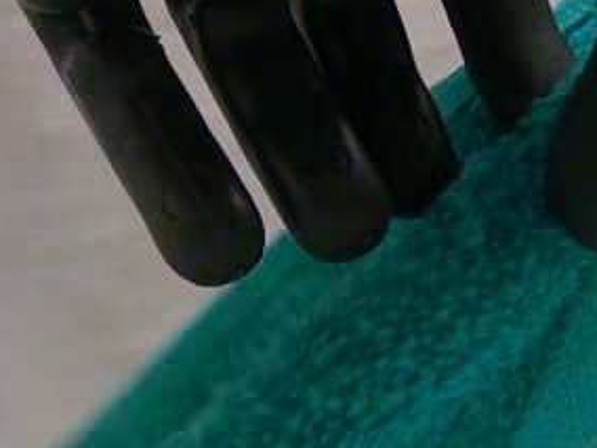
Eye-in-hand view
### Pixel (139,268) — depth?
63.2 centimetres

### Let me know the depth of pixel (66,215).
61.5 centimetres

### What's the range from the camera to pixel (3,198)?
60.1 centimetres

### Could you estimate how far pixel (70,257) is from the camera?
61.3 centimetres

